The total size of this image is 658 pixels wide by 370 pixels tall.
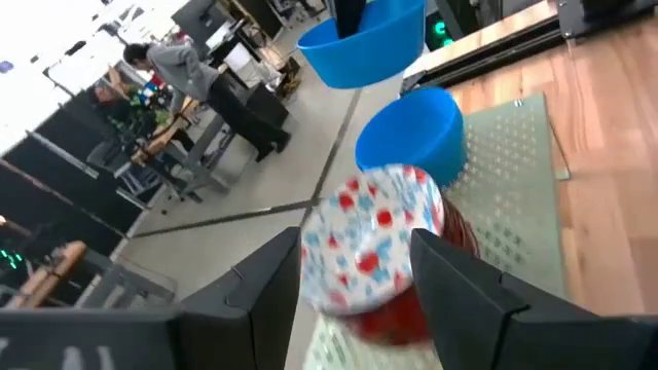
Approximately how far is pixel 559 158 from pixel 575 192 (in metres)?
0.06

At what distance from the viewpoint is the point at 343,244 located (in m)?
0.24

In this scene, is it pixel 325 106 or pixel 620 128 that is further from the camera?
pixel 325 106

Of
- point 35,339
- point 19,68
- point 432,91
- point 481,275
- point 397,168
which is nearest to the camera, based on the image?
point 35,339

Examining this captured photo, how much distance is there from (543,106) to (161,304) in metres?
3.07

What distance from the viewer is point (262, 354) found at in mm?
65

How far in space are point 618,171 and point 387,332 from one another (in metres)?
0.38

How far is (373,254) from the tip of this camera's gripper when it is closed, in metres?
0.12

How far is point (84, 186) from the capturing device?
386.5 cm

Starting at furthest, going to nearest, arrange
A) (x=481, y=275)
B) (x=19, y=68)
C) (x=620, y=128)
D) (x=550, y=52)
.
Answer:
(x=19, y=68) → (x=550, y=52) → (x=620, y=128) → (x=481, y=275)

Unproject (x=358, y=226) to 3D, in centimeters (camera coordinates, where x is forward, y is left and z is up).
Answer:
(24.9, -2.0, -2.9)

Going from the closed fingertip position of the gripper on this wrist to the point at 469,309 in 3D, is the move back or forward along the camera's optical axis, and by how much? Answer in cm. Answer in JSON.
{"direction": "back", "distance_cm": 3.8}

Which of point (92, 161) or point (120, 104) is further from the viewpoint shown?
point (92, 161)

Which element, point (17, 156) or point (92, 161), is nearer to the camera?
point (17, 156)

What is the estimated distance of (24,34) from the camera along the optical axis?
341.1 cm

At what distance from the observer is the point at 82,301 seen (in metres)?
2.38

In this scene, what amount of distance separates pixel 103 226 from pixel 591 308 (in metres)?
4.65

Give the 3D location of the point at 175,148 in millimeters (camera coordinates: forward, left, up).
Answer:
(3210, 1509, 381)

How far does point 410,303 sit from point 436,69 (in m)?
0.68

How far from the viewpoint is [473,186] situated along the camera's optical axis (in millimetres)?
337

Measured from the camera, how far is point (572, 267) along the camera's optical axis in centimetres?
35.9

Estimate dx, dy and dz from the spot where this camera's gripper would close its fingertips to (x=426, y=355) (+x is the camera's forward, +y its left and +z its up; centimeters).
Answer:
(15.0, -6.4, -11.2)

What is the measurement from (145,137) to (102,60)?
1.34m

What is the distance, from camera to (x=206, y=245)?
9.861 feet

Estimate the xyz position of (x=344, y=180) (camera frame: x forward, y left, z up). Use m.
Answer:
(2.353, -0.097, 0.052)

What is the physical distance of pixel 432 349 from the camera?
25.9 cm

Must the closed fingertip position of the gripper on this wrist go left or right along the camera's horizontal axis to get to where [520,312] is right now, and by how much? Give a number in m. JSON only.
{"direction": "right", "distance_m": 0.024}
